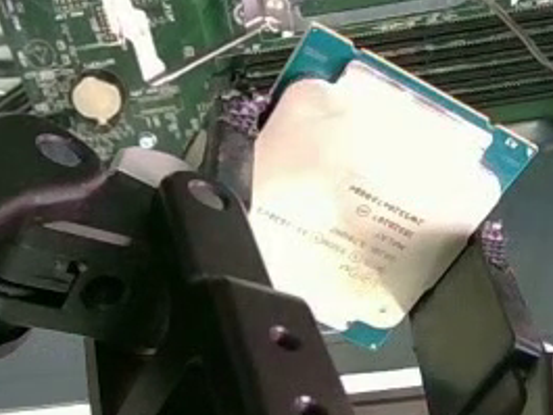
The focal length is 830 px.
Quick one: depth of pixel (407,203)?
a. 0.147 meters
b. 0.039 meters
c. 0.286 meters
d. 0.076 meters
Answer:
a.
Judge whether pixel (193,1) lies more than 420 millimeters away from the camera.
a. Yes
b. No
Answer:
b.
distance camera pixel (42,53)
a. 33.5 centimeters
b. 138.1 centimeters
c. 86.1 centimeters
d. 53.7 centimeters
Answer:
a.
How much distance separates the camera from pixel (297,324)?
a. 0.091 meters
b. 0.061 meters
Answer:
a.
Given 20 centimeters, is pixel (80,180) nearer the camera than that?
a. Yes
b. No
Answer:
a.
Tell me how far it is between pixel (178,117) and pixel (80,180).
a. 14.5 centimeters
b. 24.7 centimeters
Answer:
b.
